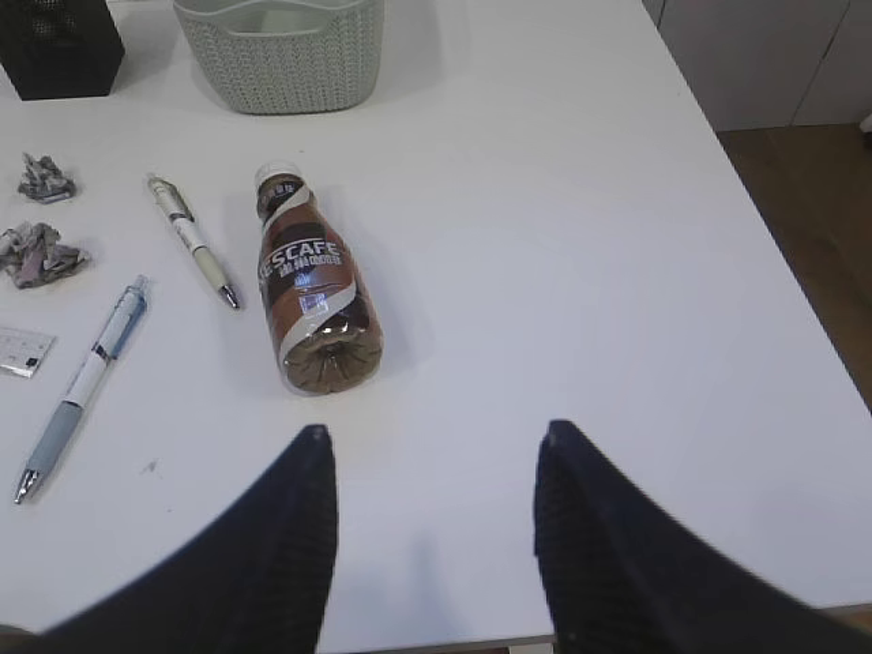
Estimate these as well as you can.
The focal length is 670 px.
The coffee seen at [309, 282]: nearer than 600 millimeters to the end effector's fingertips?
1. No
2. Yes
2. Yes
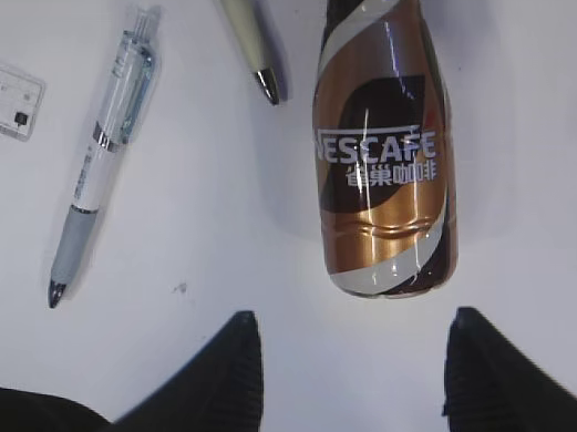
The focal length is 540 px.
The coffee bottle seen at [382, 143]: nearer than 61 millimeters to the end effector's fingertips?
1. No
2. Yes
1. No
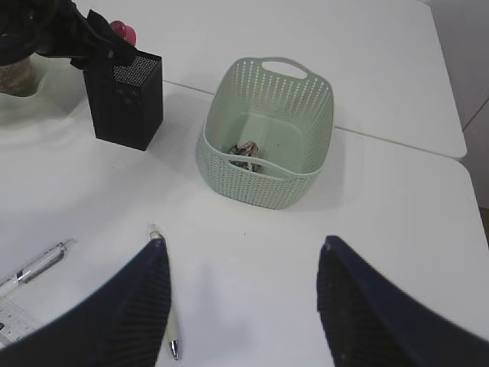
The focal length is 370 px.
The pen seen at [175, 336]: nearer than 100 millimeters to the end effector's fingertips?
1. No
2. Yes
1. No
